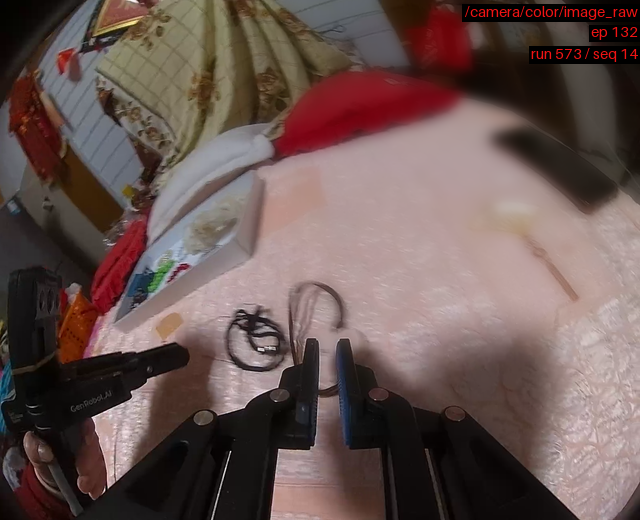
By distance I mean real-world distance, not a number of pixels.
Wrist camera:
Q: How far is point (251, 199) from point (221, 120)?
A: The distance is about 69.2 centimeters.
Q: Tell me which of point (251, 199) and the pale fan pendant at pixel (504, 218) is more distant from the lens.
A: Point (251, 199) lies farther out.
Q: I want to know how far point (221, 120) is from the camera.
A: I'd say 71.7 centimeters.
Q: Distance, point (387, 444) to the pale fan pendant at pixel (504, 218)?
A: roughly 18.2 centimeters
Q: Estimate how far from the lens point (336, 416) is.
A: Close to 12.9 centimeters.
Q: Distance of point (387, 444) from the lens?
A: Roughly 5.8 centimeters.
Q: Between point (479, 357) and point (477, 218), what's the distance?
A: That's roughly 11.2 centimeters.
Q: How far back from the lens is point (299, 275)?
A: About 21.5 centimeters.
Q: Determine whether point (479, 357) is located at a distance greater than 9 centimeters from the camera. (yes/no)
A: yes
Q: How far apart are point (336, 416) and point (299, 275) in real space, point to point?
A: roughly 12.3 centimeters
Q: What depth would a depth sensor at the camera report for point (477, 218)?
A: Estimated at 16.2 centimeters.
